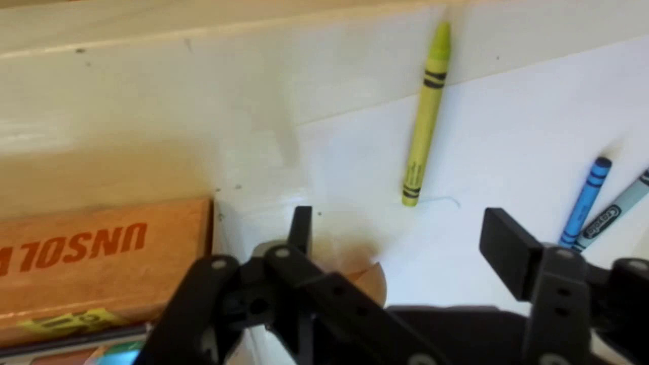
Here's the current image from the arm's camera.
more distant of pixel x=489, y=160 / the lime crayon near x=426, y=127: Pixel x=489, y=160
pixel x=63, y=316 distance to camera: 5.1 inches
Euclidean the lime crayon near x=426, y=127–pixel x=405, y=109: 0.5 inches
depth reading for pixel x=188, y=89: 5.4 inches
